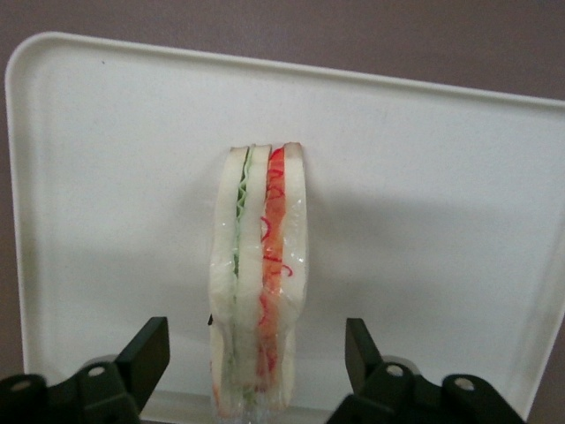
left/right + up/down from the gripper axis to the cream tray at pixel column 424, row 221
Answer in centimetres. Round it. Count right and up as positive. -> [11, 4]
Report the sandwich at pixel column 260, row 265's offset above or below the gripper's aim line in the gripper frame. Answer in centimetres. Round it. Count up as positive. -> 3
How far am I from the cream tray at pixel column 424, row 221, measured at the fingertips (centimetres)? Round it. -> 14
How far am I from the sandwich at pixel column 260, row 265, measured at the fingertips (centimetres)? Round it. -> 3
